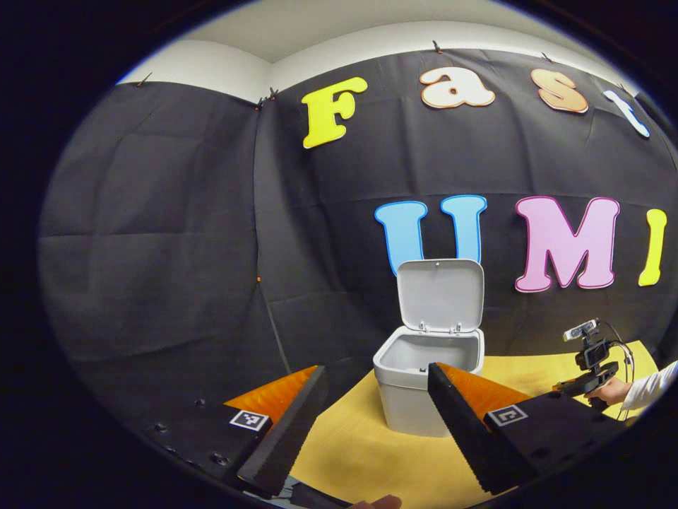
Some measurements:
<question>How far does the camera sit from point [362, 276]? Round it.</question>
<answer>78 cm</answer>
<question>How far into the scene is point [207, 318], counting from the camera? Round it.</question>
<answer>64 cm</answer>
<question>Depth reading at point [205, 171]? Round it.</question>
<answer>69 cm</answer>
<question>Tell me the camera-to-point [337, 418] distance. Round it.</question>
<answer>48 cm</answer>
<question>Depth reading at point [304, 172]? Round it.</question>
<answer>83 cm</answer>
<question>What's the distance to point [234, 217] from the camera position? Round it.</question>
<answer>77 cm</answer>
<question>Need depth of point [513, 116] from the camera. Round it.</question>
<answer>39 cm</answer>
